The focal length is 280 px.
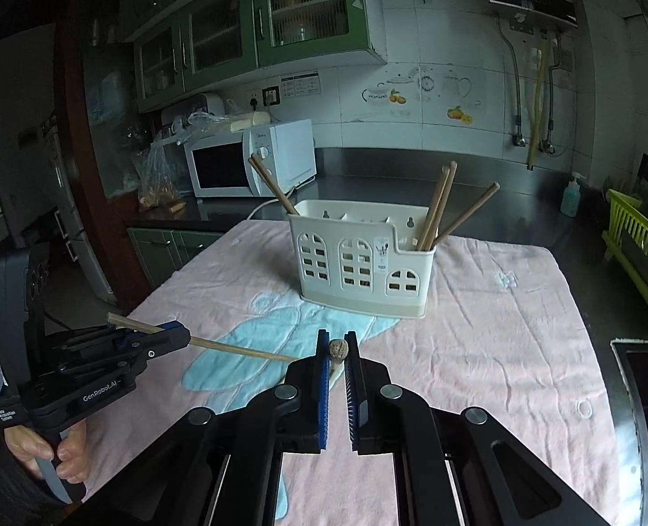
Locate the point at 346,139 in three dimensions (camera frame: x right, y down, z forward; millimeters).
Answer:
(92, -513, 1067)

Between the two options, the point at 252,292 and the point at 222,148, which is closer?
the point at 252,292

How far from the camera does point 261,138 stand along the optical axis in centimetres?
80.5

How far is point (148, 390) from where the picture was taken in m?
0.292

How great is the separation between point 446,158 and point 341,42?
590mm

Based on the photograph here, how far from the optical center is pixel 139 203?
1.121 metres

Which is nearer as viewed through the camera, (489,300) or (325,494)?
(325,494)

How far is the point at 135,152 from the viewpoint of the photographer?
113.1cm

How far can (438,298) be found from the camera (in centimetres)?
40.2

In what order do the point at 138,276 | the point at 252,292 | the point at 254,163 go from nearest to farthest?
the point at 254,163
the point at 252,292
the point at 138,276

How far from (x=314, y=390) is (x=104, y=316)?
87.01 inches

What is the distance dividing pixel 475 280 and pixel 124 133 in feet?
5.229

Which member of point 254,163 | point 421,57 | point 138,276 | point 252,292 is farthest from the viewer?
point 138,276

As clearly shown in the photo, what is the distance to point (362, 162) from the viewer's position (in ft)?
3.551

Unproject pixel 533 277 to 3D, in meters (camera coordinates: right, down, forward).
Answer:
(0.391, 0.024, 0.411)

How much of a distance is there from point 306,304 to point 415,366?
0.638 feet

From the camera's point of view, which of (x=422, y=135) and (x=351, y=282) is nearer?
(x=351, y=282)

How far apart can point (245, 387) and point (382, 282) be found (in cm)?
22.0

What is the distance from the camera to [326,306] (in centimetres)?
41.6

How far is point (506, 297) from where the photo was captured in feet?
1.243

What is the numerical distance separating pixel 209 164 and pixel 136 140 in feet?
2.161

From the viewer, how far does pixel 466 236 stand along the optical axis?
59.4cm

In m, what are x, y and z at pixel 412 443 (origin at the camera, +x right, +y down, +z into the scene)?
(0.022, 0.044, 0.055)
